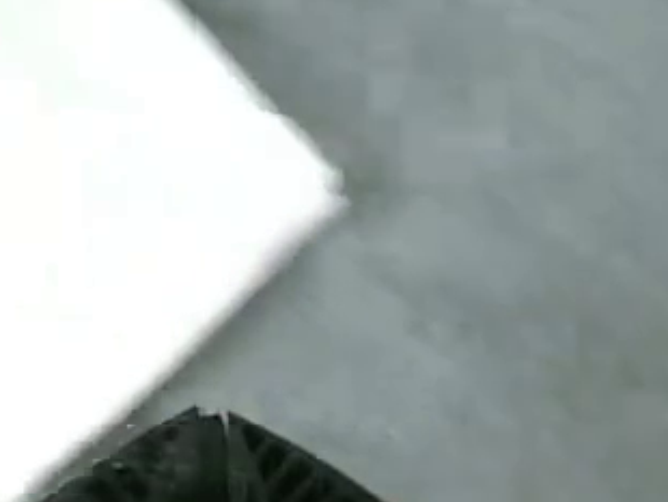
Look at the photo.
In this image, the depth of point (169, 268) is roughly 240 millimeters.
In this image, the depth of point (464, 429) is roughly 270 millimeters.
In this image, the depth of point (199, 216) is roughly 239 millimeters.
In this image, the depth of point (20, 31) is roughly 220 millimeters.
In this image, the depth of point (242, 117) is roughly 237 millimeters.
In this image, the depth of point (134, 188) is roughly 233 millimeters.
